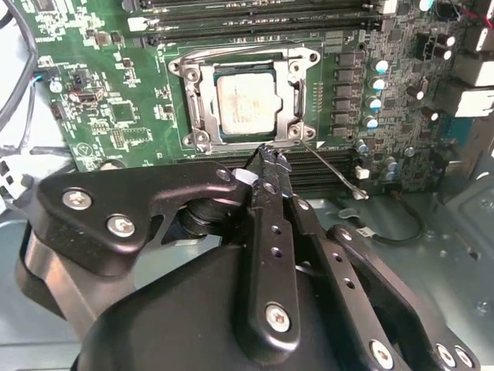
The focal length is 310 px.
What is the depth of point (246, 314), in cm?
6.1
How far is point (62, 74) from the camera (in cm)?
21.1
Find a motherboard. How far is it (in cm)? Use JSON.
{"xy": [153, 81], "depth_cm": 21.4}
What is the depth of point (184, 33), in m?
0.196
